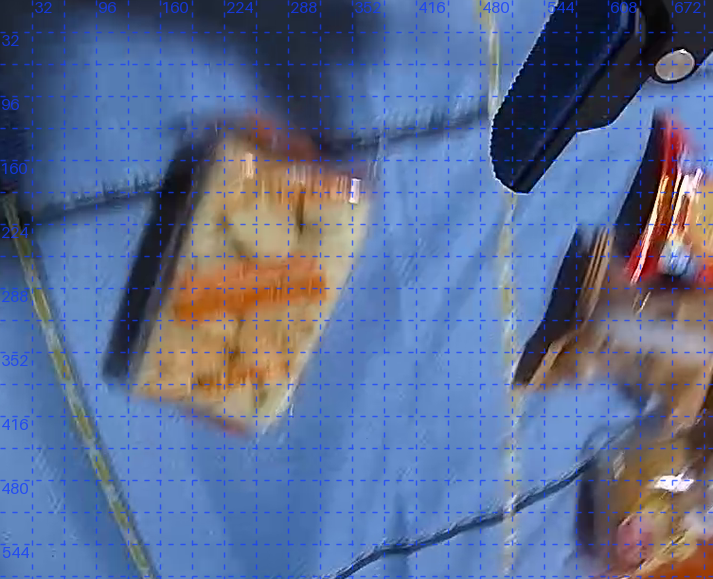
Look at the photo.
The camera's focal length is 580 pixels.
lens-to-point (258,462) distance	0.196 m
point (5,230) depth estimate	0.150 m
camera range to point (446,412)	0.213 m
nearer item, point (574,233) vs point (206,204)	point (206,204)
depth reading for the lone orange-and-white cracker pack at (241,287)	0.153 m
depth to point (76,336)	0.166 m
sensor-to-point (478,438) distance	0.220 m
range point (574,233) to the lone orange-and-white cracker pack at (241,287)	0.127 m
